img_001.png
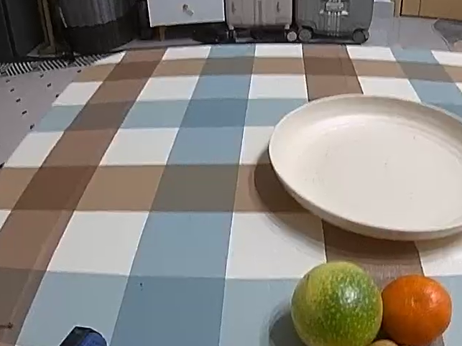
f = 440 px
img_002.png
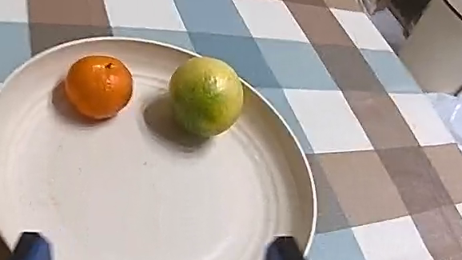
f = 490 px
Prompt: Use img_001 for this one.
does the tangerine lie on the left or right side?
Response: Right.

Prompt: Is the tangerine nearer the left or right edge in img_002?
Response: Left.

